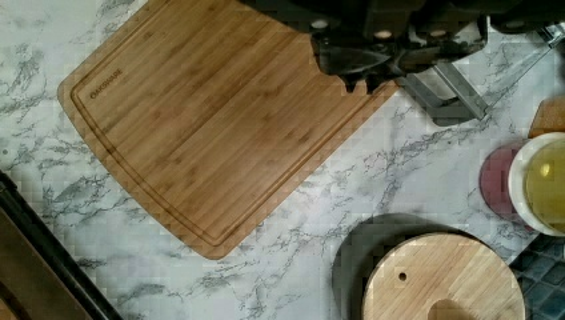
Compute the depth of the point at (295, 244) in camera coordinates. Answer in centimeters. The point at (295, 244) sits about 52.0 cm away.
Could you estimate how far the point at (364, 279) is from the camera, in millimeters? I'd say 370 mm.
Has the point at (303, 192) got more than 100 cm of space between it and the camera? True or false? false
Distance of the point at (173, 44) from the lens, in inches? 20.4 in or so.
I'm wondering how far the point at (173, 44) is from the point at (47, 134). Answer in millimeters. Around 196 mm, point to point.
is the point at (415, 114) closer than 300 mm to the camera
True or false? false
